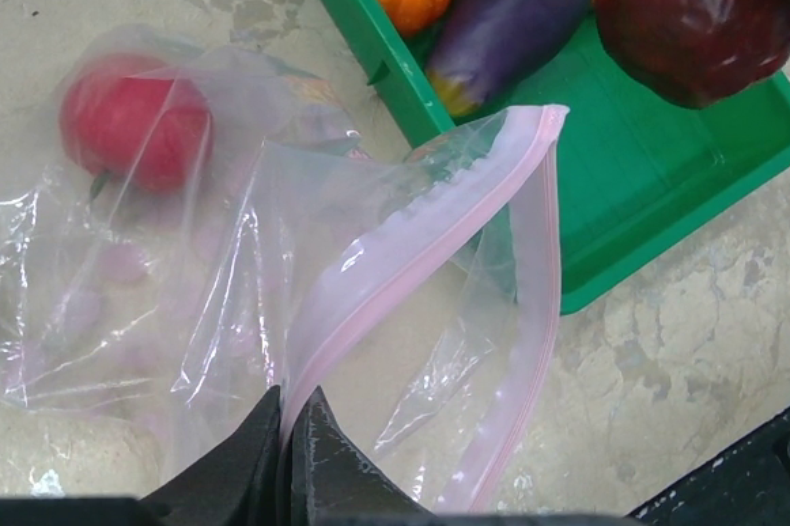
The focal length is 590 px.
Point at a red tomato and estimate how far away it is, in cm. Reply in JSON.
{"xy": [136, 120], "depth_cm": 28.7}
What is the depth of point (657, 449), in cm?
38.9
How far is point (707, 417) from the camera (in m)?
0.401
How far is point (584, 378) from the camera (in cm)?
38.7
